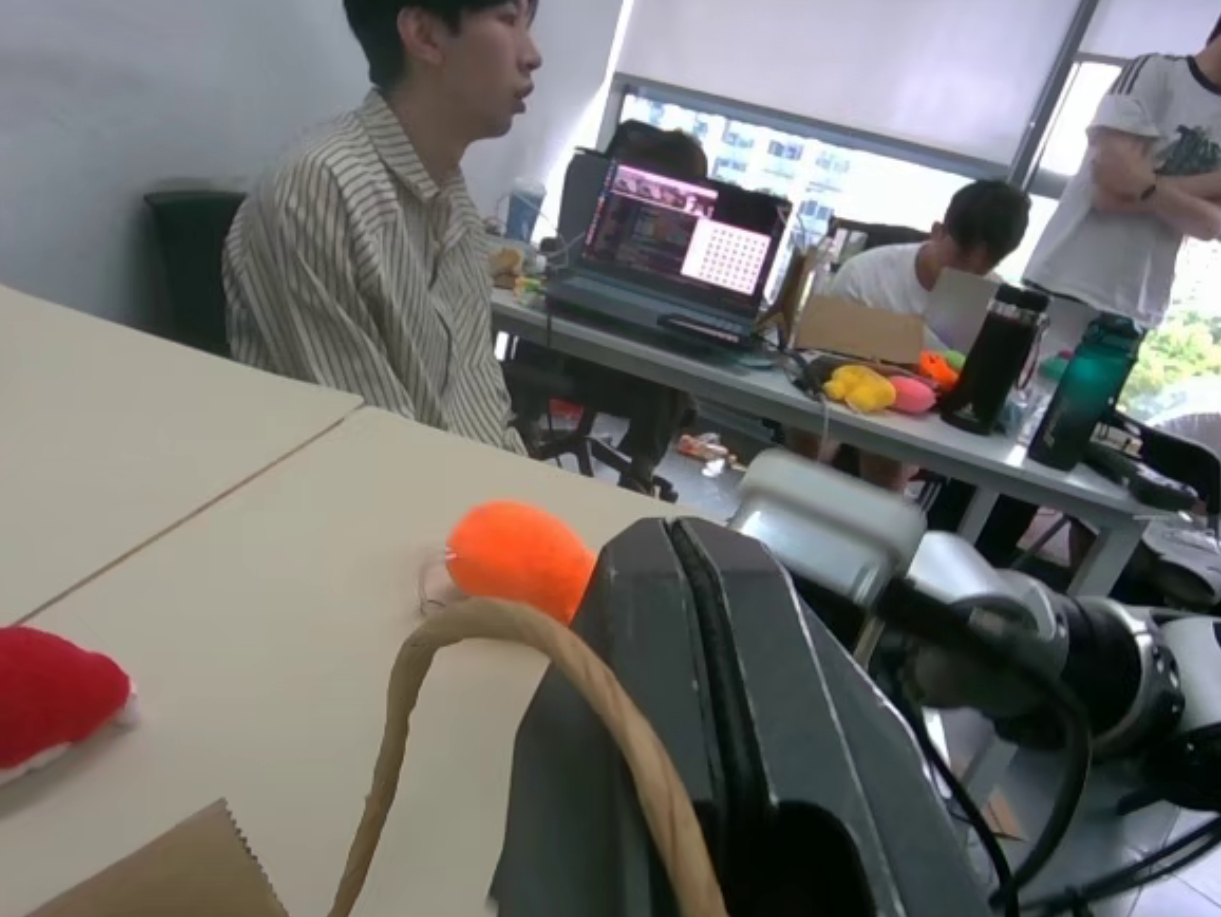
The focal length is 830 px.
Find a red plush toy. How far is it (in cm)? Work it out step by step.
Position in the image: (1, 700)
Endpoints: (21, 628), (21, 776)
Apparent size = 776 − 628 = 148 px
Real size ≈ 5.4 cm
Depth = focal length × real size / apparent size = 830 × 5.4 / 148 = 30.3 cm
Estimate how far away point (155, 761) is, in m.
0.330
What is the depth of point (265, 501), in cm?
53.3
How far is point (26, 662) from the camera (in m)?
0.300
